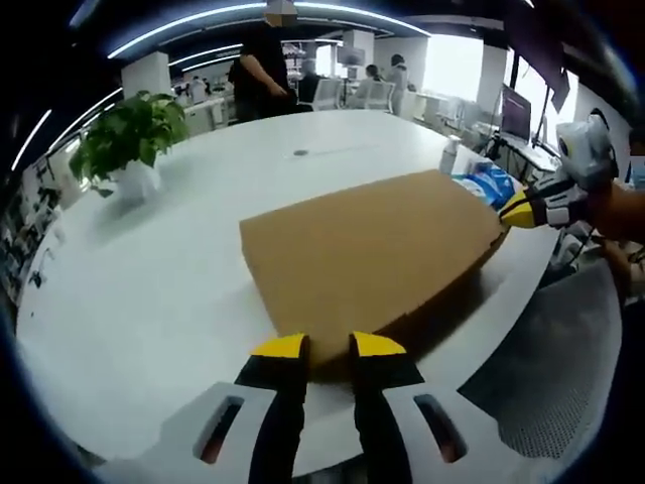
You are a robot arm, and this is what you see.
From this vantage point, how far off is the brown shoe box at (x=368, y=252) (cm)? The estimated depth of the brown shoe box at (x=368, y=252) from the camera is 17.4 centimeters.
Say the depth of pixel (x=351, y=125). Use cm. Looking through the camera, pixel (x=351, y=125) is about 78.6 centimeters away.
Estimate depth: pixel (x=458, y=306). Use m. Pixel (x=458, y=306) lies at roughly 0.232 meters from the camera.
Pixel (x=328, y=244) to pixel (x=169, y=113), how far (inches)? The segment joining pixel (x=328, y=244) and pixel (x=169, y=113) has a length of 21.4 inches.
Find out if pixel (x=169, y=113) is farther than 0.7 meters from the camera Nope.
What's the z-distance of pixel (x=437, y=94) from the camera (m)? Pixel (x=437, y=94) sits 3.430 meters from the camera.
